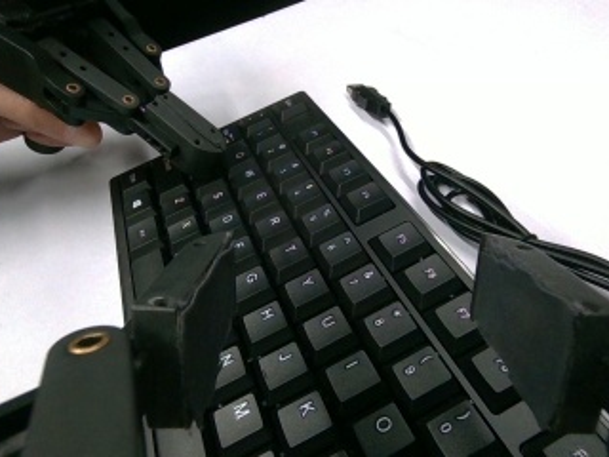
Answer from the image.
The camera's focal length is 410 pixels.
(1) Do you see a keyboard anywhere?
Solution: Yes
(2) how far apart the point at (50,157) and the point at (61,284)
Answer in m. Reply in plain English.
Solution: roughly 0.14 m
